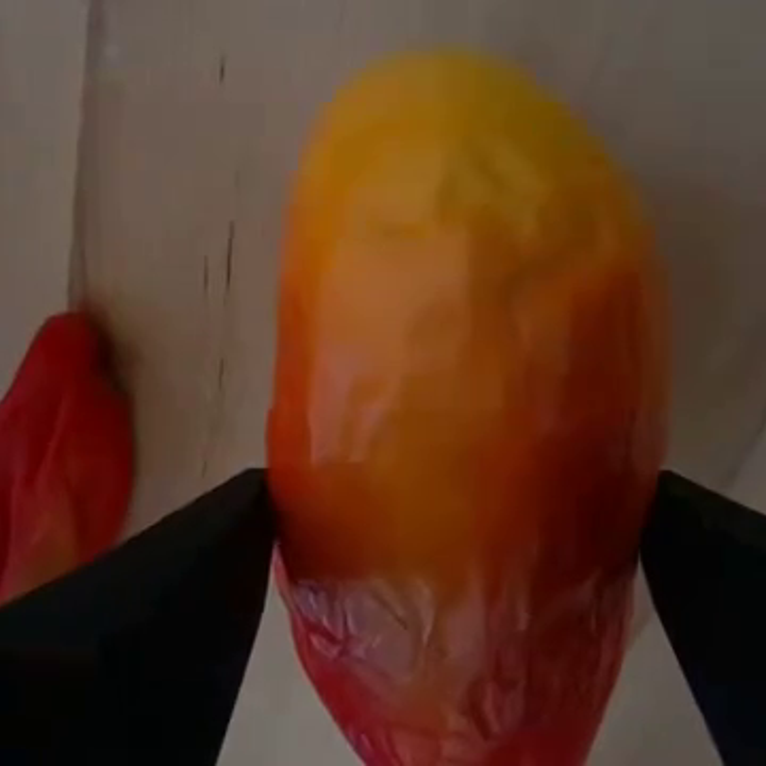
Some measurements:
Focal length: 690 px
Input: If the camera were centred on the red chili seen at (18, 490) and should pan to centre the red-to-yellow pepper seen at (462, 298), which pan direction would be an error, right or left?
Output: left
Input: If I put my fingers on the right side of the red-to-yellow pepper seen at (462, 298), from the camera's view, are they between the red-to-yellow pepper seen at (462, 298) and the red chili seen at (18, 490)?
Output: no
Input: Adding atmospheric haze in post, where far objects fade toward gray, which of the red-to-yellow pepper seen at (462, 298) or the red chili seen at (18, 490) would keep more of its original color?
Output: the red-to-yellow pepper
